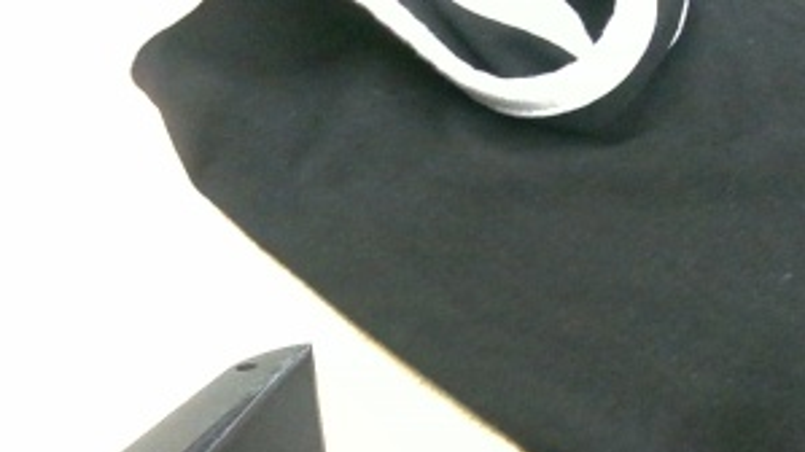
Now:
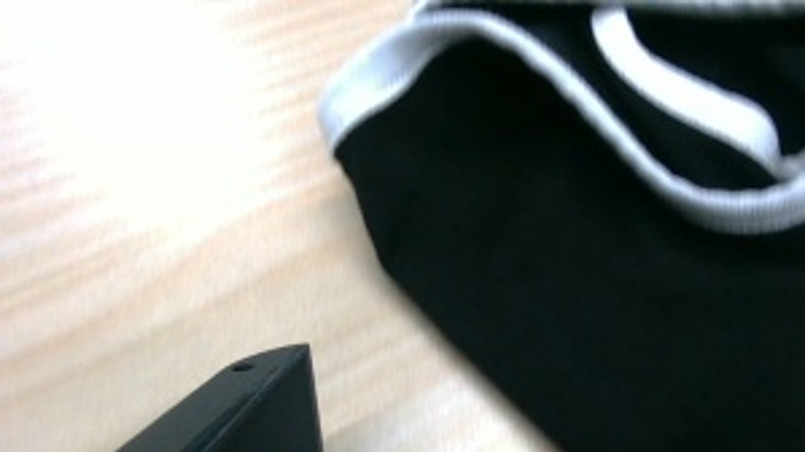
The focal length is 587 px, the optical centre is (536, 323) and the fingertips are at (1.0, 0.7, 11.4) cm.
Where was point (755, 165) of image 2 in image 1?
[557, 49]
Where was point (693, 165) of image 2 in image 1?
[495, 57]
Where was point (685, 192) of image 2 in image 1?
[484, 82]
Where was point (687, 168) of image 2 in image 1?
[489, 60]
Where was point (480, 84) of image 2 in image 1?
[281, 3]
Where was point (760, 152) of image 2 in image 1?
[563, 37]
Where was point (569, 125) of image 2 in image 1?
[371, 31]
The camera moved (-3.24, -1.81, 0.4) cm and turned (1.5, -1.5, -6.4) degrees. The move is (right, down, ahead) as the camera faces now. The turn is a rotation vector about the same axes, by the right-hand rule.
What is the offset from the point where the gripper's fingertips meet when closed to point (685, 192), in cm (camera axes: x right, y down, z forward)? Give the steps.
Match in image 1: (484, 82)
Lens distortion: small
With the camera's turn undone = (484, 82) rotated by (-1.5, 1.5, 6.4) degrees = (526, 97)
Parallax in x = 526 - 685 = -159 px
Pixels from centre = 526 - 536 = -10 px
Depth = (focal length * move right - pixels from centre * move ahead) / parallax = (587 * (-3.24) - (-10) * 0.4) / (-159) = (-1901.88 - (-4)) / (-159) = -1897.88 / (-159) = 11.9 cm
Right of the camera = (x - centre x) * depth / focal length = (685 - 536) * 11.9 / 587 = 3.0 cm
Down from the camera = (y - centre y) * depth / focal length = (192 - 323) * 11.9 / 587 = -2.7 cm
From the fingertips = (right, down, depth) - fingertips = (3.0, -2.7, 11.9) - (1.0, 0.7, 11.4) = (2.0, -3.4, 0.5) cm
Between the fingers? no
